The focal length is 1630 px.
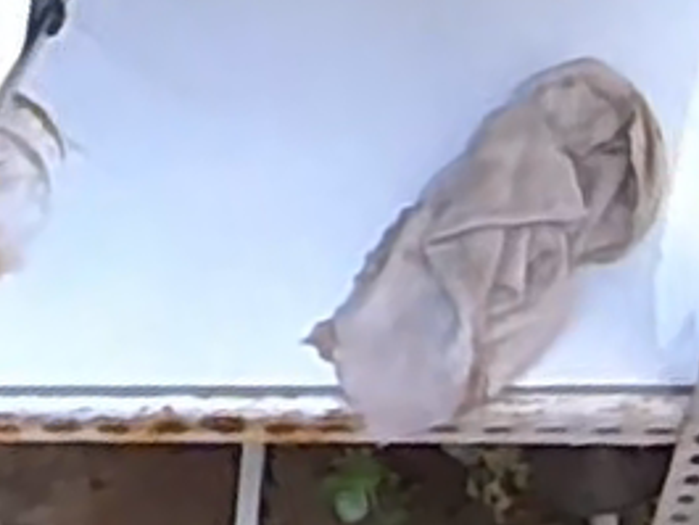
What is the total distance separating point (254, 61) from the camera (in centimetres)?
79.9

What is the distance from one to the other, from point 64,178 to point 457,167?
0.594ft

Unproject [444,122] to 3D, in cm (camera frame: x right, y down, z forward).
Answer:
(4.5, -6.6, 77.8)

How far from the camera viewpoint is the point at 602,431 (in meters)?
0.73

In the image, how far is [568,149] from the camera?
74.2cm

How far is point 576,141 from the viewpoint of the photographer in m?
0.75

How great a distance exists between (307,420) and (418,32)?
0.661 feet

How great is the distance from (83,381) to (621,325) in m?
0.24

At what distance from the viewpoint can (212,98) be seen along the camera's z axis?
791 mm

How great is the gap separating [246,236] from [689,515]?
0.26 metres

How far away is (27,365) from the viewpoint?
735mm

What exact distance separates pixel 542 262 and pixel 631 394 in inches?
2.88

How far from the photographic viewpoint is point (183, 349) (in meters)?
0.74

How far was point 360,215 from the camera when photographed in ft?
2.51

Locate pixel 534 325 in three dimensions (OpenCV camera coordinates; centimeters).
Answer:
(8.0, 2.7, 70.2)

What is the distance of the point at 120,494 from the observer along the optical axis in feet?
3.51

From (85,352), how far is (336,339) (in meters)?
0.11

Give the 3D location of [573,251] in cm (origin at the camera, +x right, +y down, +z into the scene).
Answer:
(9.8, -0.5, 71.0)
